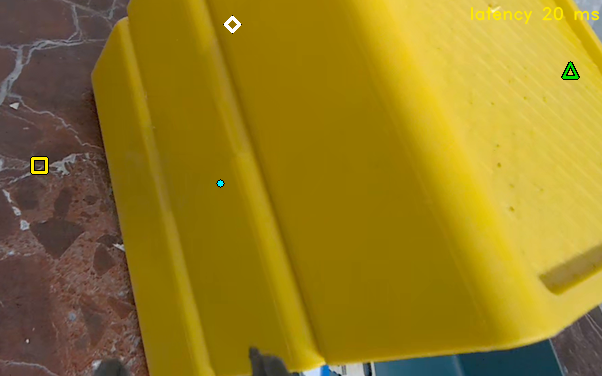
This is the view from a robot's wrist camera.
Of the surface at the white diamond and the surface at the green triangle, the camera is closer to the surface at the white diamond.
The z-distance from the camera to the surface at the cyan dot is 19.8 cm.
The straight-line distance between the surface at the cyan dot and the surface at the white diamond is 6.4 cm.
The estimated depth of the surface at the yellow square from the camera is 27.1 cm.
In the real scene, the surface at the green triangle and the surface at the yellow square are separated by 29.0 cm, point to point.
